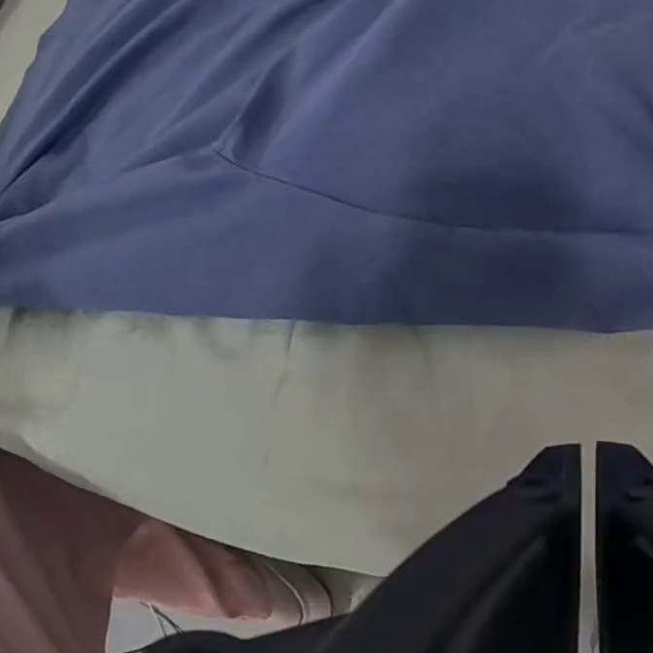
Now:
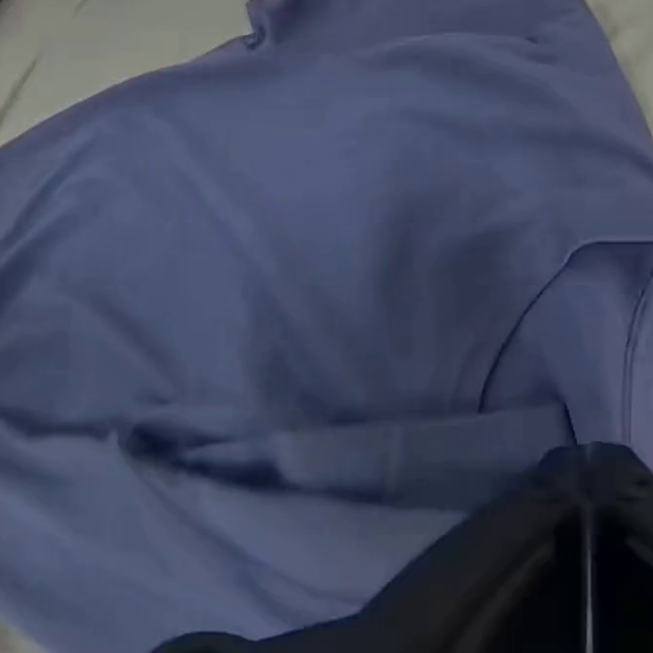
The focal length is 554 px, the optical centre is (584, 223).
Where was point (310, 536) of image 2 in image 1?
[480, 189]
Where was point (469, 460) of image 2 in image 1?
out of view
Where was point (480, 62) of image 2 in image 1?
out of view
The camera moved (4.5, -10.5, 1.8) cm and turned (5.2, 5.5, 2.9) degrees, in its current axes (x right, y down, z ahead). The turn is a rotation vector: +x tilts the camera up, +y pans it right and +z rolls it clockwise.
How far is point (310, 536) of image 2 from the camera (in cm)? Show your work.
Same point in image 1: (480, 189)
Lens distortion: too large to triangulate
Depth ≈ 16.4 cm
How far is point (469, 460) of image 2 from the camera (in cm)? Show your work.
Same point in image 1: out of view, so can't triangulate
Depth ≈ 17.3 cm
